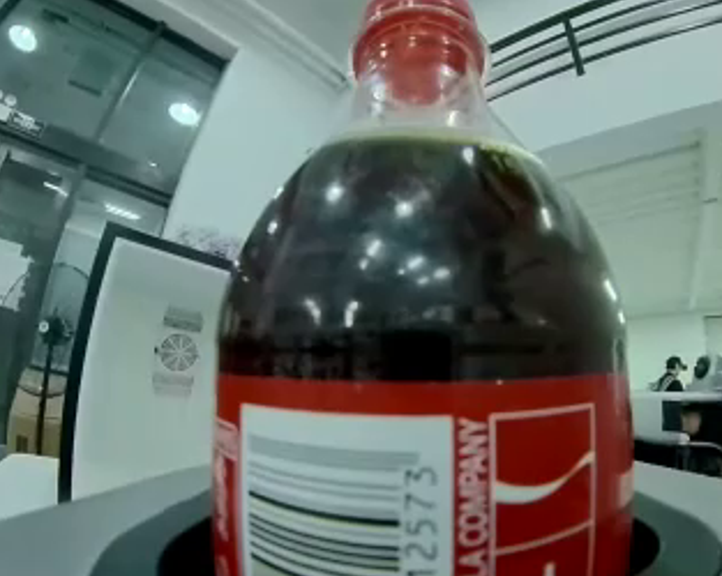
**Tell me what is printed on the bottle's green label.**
The label is red, not green; it shows a barcode and the word "COMPANY".

**the depth at the point at (164, 125) (centimetres)? Number only.**
304

**Tell me the distance from the camera to the drink bottle at (416, 464). Measure in centimetres. Number only.**
5

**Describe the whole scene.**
A plastic bottle of dark liquid with a red cap and red label fills the middle of the view, with a dark gray rounded shape around its base. Behind it is a bright indoor space with white walls, glass panels and a standing fan on the left, and a railing above. On the right, people are visible in the distance near a white table.

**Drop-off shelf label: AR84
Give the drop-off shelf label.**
AR84

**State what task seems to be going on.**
Handling a bottle of dark drink

**What is the depth value of the point at (635, 169) (centimetres)? Number only.**
199

